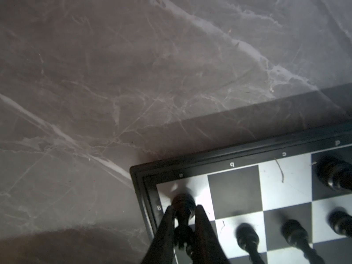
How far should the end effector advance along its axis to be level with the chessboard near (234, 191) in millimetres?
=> 14 millimeters
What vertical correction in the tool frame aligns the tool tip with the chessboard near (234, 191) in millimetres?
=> 3 millimeters up
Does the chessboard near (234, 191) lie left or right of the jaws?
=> right
